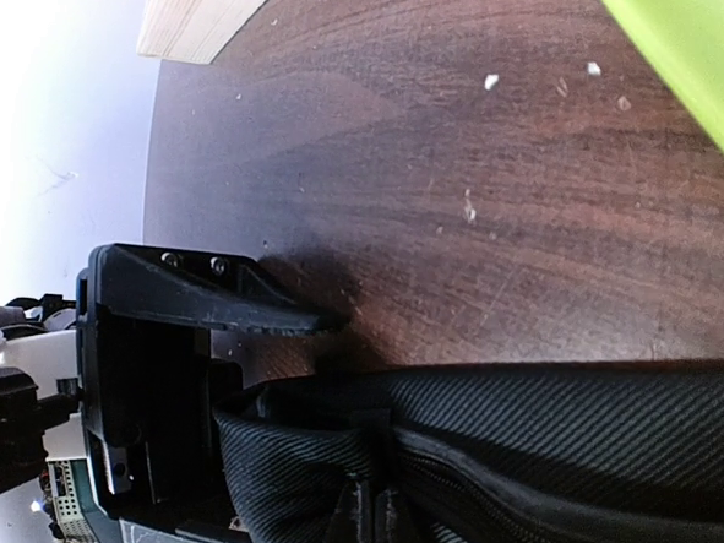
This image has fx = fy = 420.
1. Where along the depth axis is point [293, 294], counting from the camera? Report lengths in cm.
Looks like 13.1 centimetres.
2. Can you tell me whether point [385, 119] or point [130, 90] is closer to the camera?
Point [385, 119], I think.
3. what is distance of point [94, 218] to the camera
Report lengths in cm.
It's 60.8 centimetres away.
